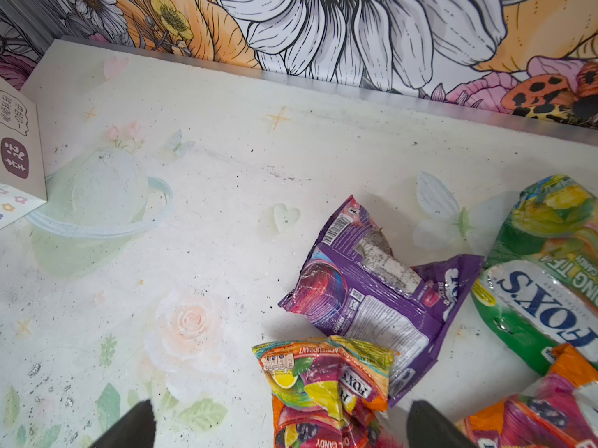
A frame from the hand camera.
[request] To move the rainbow packet near x=561, y=435 toward the middle of the image, do I slide it left or right?
A: left B: right
[reply] A
[request] If this photo were cropped to just its left half, would most of the green packet near x=561, y=278 survive the crop?
A: yes B: no
[reply] B
